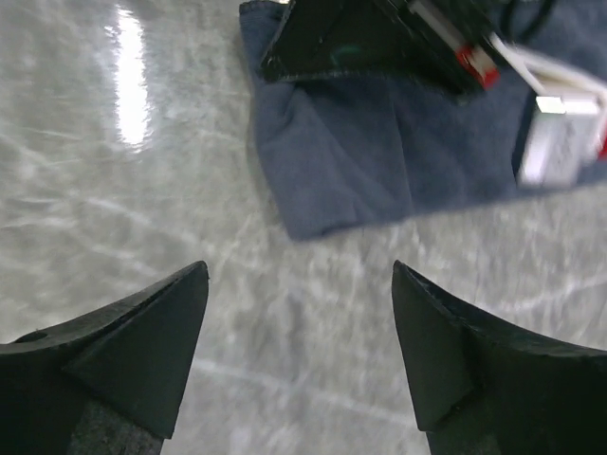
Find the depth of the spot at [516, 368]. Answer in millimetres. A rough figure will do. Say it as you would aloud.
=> Fifty-seven millimetres
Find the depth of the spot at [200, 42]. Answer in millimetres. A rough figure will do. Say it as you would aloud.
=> Two hundred thirty-six millimetres
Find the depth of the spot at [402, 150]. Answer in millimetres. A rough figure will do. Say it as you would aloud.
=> Two hundred sixty-one millimetres
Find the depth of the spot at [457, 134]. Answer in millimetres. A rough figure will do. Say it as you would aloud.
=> Two hundred seventy-five millimetres
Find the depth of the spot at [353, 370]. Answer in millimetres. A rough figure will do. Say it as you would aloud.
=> Two hundred eighty-four millimetres
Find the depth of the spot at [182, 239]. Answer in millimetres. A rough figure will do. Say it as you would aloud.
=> Two hundred forty-eight millimetres
